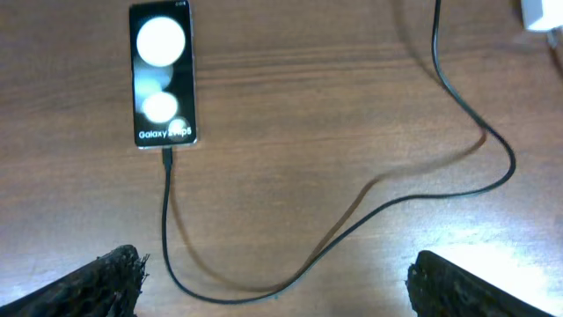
Is the phone's pixel column index in the image higher than the white adapter's? no
After rotating the frame by 180°, which direction from the phone, right or left, would you look to find the white adapter? left
Which of the phone or the white adapter leaves more empty space between itself and the top of the image? the phone
